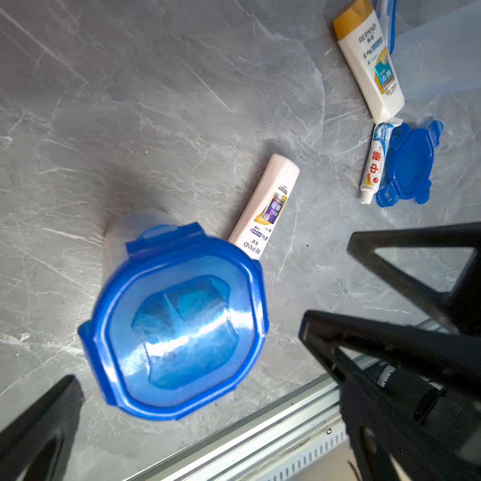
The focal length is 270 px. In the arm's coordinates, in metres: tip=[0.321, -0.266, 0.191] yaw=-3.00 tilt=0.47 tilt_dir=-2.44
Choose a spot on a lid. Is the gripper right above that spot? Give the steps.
Lid: pixel (178, 320)
Where the gripper would land: (190, 346)
Error right in the picture ≈ -0.004 m
Error up in the picture ≈ 0.012 m
Picture right, in the arm's axes = (cos(yaw), sin(yaw)) = (cos(-3.00), sin(-3.00)) = (-0.990, -0.141)
Picture up, in the arm's axes = (-sin(yaw), cos(yaw)) = (0.141, -0.990)
Move = error right × picture right + error up × picture up = -0.004 × (-0.990, -0.141) + 0.012 × (0.141, -0.990) = (0.006, -0.011) m
Target = tip + move = (0.321, -0.266) + (0.006, -0.011) = (0.327, -0.277) m
Distance to move = √(0.006² + (-0.011)²) = 0.013 m
Lined up (within 0.02 m)? 0.013 < 0.02, so yes
